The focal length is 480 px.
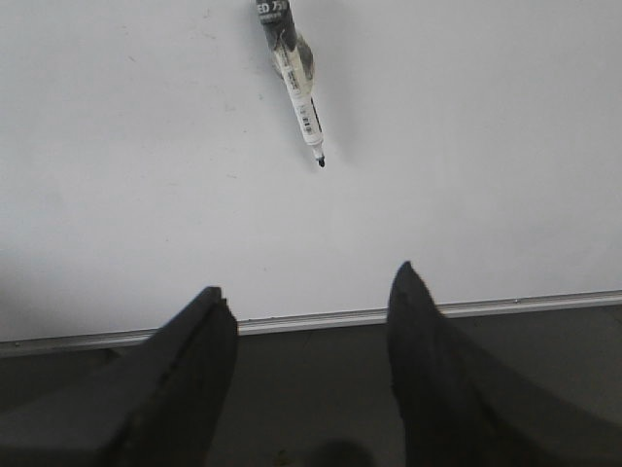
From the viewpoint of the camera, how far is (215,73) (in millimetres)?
346

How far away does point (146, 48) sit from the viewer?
33.3 centimetres

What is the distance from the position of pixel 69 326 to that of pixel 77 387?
1.417 feet

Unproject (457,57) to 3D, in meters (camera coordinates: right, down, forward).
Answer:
(0.107, -0.113, 0.351)

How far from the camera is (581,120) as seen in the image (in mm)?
382

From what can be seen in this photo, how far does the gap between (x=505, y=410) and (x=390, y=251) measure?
1.213 feet

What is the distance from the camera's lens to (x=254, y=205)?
40.1 cm

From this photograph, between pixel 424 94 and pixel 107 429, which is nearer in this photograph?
pixel 107 429

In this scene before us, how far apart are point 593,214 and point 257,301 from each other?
0.32m

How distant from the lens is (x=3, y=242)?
401 mm

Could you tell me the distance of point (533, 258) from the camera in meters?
0.45

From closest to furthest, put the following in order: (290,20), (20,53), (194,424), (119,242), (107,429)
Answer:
(107,429) → (194,424) → (290,20) → (20,53) → (119,242)

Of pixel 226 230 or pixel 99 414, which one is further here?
pixel 226 230

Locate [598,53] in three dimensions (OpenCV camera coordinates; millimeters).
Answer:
(212, -118, 356)

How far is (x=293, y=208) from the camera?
15.96 inches

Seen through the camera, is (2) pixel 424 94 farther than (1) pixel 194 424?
Yes

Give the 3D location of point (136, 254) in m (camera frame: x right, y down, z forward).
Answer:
(-0.153, 0.037, 0.417)

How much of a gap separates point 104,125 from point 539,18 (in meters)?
0.33

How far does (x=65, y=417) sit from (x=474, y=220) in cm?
40.1

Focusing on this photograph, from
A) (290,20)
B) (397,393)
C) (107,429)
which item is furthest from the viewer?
(290,20)

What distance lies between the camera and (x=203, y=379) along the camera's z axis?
0.10 m

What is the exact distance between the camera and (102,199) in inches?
15.30

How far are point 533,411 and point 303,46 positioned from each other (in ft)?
0.98
